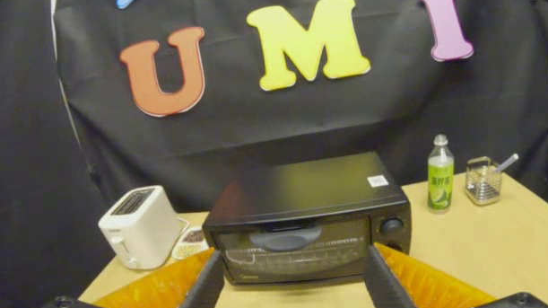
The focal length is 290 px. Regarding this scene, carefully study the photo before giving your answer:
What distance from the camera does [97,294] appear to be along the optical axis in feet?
1.645

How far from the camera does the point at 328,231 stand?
441 millimetres

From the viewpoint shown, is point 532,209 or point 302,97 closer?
point 532,209

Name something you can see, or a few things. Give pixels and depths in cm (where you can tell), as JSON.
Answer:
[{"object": "toaster oven", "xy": [308, 220], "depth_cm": 43.6}, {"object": "green bottle", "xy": [440, 173], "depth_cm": 57.2}, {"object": "small wire basket", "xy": [482, 180]}, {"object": "wooden table", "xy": [520, 242], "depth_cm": 39.2}, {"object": "white toaster", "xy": [142, 225], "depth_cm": 58.7}]

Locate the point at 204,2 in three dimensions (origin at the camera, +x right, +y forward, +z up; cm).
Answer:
(-23.9, 79.6, 55.7)

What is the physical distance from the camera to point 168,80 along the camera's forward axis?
0.880m

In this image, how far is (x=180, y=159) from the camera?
3.126 ft

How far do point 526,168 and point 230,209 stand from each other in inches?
43.37

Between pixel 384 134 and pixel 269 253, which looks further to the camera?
pixel 384 134

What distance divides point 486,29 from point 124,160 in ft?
4.562

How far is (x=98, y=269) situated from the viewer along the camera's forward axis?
943 millimetres

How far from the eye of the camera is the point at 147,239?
23.38 inches

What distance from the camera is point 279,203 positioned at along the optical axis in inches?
19.62

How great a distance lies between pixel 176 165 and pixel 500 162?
1178 mm

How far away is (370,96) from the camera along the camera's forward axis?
2.772 feet

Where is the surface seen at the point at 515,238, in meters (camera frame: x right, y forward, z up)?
(0.491, 0.412, -0.214)

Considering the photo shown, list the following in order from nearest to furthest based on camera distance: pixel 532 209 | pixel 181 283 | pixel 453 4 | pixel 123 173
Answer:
pixel 181 283
pixel 532 209
pixel 453 4
pixel 123 173

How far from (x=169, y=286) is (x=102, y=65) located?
1036mm
